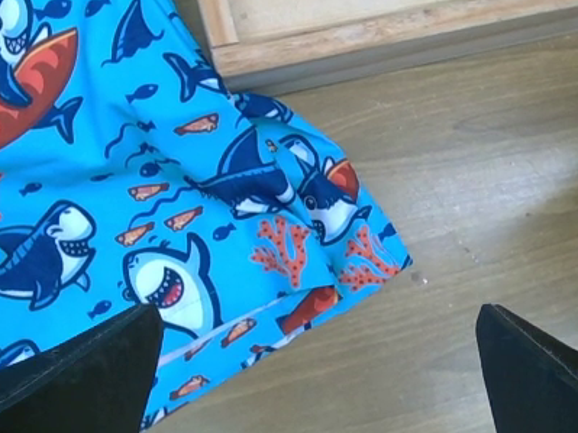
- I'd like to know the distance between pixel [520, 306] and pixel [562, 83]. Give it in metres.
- 0.157 metres
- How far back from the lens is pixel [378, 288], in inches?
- 14.0 inches
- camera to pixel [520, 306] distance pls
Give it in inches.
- 14.1 inches
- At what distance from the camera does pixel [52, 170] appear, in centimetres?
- 32.8 centimetres
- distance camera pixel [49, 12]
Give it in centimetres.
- 31.3 centimetres
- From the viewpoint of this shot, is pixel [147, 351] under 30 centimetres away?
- yes
